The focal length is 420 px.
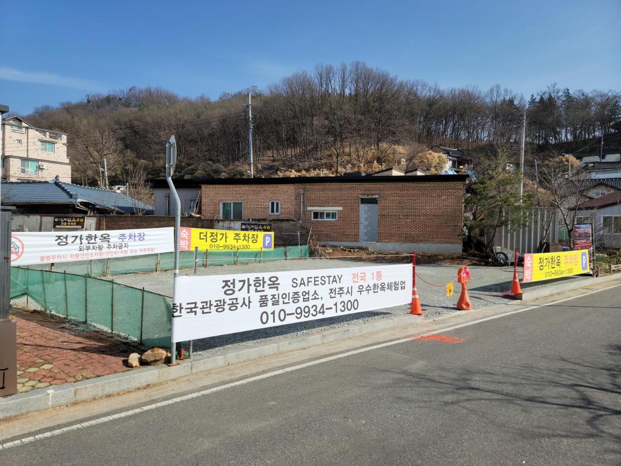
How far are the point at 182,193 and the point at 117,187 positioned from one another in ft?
95.1

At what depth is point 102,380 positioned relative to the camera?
5.27 metres

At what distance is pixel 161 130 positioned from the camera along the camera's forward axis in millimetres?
77500

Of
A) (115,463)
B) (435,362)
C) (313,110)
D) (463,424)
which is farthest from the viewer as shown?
(313,110)

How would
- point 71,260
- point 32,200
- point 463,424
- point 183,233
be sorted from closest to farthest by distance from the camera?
point 463,424
point 71,260
point 183,233
point 32,200

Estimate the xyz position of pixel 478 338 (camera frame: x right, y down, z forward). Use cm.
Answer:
(321, 202, 808)

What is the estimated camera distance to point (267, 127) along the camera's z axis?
7631 centimetres

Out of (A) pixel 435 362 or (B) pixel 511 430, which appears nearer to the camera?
(B) pixel 511 430

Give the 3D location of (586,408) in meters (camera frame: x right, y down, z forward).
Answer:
(3.12, 1.99, 4.79)

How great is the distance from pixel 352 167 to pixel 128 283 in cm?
5199

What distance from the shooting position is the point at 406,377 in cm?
580

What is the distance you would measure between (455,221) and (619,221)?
17204mm

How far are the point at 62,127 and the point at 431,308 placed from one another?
74.0m

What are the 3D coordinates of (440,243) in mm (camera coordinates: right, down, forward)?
(7884, 645, 25688)

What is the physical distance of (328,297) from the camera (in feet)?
27.0

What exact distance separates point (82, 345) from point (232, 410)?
11.4ft

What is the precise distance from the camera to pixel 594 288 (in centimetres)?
1564

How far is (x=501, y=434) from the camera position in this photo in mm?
4160

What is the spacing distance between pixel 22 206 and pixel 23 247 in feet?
64.8

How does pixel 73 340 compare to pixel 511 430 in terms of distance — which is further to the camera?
pixel 73 340

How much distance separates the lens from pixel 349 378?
5816 mm

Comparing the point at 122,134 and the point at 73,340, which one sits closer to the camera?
the point at 73,340

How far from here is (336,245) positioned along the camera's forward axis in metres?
27.7
